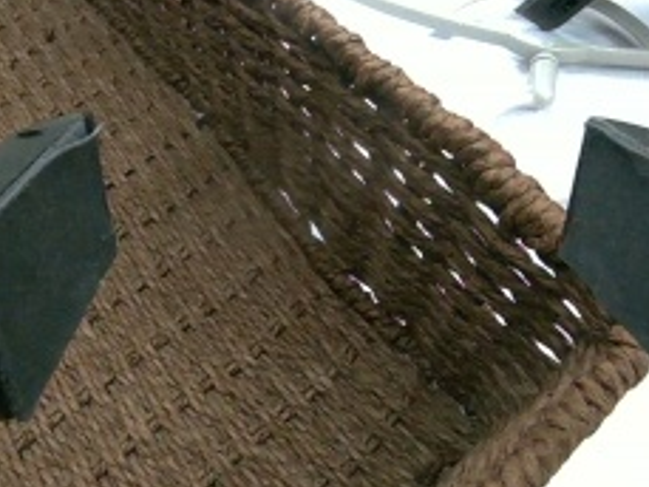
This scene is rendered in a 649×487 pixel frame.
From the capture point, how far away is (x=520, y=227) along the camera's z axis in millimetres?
141

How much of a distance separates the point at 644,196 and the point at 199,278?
0.190 m

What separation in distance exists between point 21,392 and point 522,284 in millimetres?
117

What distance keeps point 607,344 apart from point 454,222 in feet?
0.166

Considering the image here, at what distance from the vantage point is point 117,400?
225 millimetres

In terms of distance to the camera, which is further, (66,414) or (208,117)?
(208,117)

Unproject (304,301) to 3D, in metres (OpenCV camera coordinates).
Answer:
(-0.008, 0.023, 0.247)

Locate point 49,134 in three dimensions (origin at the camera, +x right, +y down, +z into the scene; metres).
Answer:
(-0.042, -0.017, 0.091)

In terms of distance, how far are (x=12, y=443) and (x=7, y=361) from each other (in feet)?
0.553

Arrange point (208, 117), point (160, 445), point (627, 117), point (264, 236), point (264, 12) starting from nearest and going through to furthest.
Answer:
point (264, 12) → point (160, 445) → point (264, 236) → point (208, 117) → point (627, 117)

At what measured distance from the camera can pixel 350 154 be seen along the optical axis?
191 mm

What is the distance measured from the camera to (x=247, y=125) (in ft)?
0.816

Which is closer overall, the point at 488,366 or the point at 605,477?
the point at 488,366

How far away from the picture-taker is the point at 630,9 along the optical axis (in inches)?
13.58

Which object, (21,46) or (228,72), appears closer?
(228,72)

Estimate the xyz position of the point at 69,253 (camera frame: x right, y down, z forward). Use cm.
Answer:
(-3.8, 0.1, 9.0)

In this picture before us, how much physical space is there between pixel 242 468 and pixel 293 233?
94mm

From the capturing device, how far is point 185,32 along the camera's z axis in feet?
0.803

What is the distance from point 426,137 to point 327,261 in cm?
10.6

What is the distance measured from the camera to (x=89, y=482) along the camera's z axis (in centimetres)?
21.1

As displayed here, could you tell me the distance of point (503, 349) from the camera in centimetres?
18.0

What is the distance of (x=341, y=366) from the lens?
23.5 cm

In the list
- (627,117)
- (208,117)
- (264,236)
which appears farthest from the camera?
(627,117)
